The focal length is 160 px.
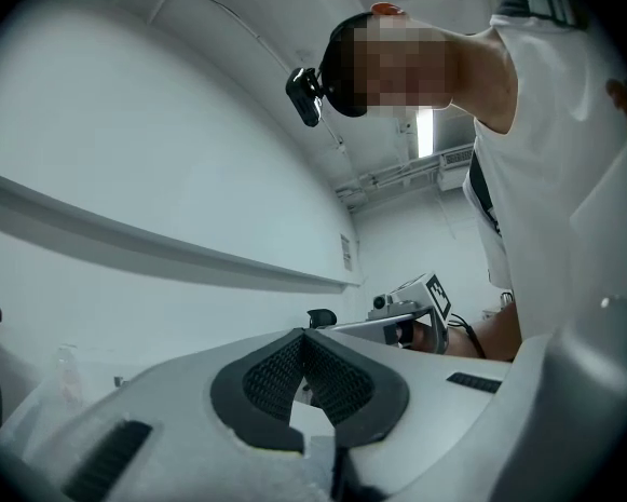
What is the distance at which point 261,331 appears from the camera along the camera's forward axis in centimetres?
100.6

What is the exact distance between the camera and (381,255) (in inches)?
102.71

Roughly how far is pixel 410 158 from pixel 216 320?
2.918m

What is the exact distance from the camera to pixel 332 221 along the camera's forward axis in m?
2.131

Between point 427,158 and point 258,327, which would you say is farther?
point 427,158

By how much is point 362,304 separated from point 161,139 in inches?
112.89

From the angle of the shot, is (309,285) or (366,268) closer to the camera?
(309,285)

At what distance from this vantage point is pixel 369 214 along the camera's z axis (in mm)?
2847

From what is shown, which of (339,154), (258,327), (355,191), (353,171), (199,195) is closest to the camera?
(199,195)

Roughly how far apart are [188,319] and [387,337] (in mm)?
884

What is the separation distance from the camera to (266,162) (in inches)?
47.44

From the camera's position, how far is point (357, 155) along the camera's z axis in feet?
6.959

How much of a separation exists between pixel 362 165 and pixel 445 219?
154.7cm

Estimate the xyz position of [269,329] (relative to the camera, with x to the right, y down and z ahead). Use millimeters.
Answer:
(-307, 562, 1067)

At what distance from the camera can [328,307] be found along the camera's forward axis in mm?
1837

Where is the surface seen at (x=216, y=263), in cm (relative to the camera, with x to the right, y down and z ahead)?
(-55.7, 7.5, 84.6)

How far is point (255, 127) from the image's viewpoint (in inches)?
46.06

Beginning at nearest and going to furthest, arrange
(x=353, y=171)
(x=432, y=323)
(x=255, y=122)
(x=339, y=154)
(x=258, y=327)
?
(x=432, y=323)
(x=258, y=327)
(x=255, y=122)
(x=339, y=154)
(x=353, y=171)

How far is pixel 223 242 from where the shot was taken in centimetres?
77.1

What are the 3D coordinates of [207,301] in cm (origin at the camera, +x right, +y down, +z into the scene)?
(-56.3, 27.5, 75.4)

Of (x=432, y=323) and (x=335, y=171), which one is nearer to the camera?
(x=432, y=323)

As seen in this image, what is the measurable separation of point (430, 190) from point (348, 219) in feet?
4.929

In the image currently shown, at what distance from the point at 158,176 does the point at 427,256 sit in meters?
3.025
